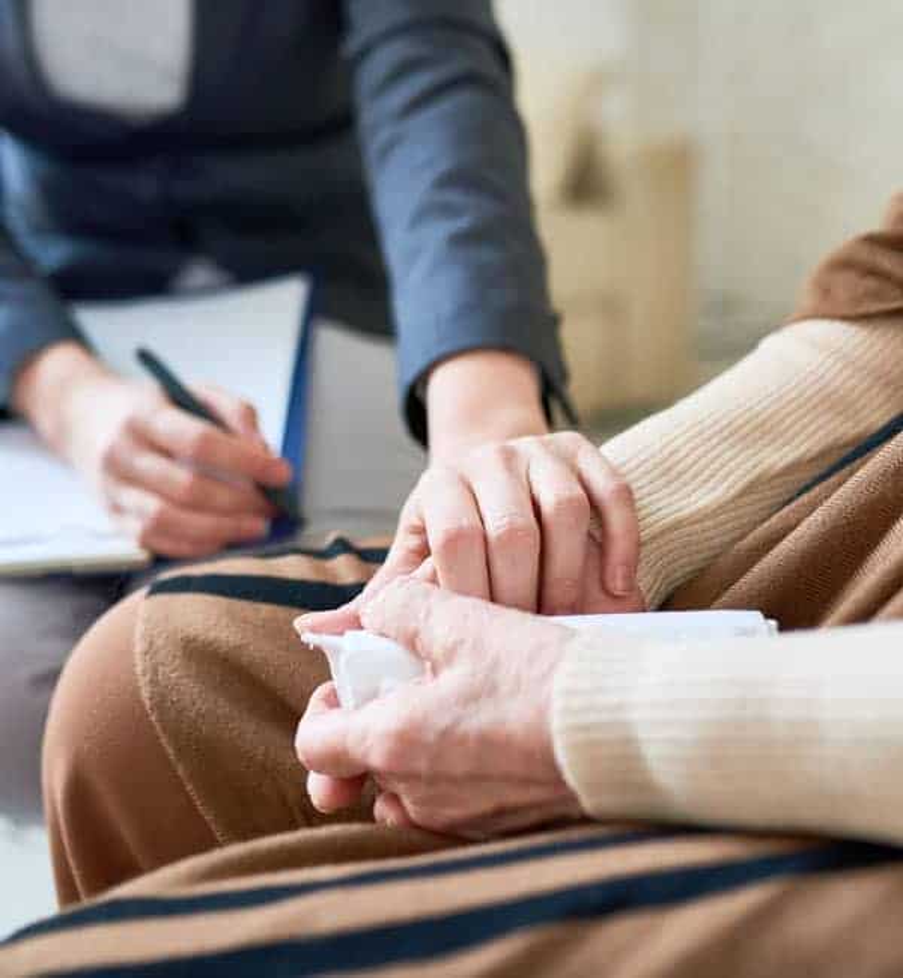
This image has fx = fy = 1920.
<question>Of the blue clipboard at (298,416) and the white tissue, which sits deeper in the scene? Answer in a sentence.</question>
<answer>The blue clipboard is further.</answer>
<question>Give me the range from the camera to the black pen. Tell me briefly.</question>
<answer>105.5 centimeters, roughly.</answer>
<question>wondering how long the white tissue is
Tell me briefly.</question>
<answer>Probably 16.5 centimeters.</answer>
